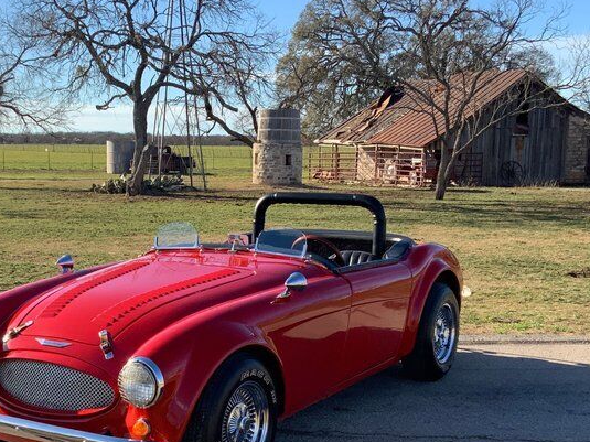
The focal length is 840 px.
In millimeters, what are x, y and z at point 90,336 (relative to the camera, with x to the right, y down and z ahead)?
(-982, 556, 3955)

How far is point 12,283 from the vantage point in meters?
10.8

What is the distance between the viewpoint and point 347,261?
19.7ft

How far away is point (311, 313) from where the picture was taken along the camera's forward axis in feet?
15.3

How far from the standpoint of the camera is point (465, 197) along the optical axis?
33.0 m

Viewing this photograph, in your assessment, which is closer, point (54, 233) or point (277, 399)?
point (277, 399)

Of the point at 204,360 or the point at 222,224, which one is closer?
the point at 204,360

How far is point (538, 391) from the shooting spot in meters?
6.13

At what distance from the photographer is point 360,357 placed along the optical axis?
5.27 m

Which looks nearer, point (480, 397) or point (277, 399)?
point (277, 399)

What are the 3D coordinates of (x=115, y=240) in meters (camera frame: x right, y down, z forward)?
(-3.80, 0.41, 17.53)

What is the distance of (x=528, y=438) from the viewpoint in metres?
5.11

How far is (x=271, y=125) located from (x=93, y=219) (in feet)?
67.5

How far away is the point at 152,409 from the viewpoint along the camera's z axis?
3637mm

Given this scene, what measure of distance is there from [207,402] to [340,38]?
1594 inches

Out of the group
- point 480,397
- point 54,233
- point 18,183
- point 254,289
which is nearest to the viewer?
point 254,289

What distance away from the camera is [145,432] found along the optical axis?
3.62m

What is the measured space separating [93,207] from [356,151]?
898 inches

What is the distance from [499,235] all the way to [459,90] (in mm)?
24424

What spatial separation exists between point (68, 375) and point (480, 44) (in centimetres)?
2900

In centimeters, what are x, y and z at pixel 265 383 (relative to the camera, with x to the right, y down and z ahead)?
(-15, 81, 417)

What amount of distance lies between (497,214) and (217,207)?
863cm

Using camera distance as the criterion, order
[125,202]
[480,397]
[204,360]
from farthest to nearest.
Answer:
[125,202]
[480,397]
[204,360]
